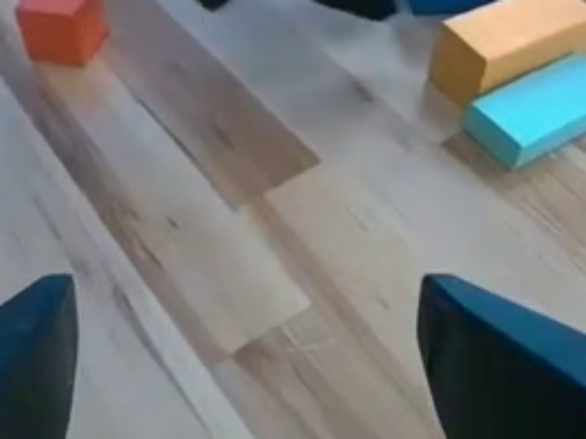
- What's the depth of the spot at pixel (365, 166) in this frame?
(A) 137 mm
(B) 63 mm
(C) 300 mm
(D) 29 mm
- (C)
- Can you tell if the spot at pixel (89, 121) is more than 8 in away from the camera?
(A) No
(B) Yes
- (B)
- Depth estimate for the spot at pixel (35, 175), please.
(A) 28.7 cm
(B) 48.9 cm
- (A)
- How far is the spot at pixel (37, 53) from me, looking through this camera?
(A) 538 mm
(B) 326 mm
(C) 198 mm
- (B)
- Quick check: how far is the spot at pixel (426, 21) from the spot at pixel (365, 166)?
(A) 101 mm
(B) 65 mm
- (A)
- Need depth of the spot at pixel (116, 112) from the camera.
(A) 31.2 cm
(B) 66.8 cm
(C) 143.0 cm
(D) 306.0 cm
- (A)
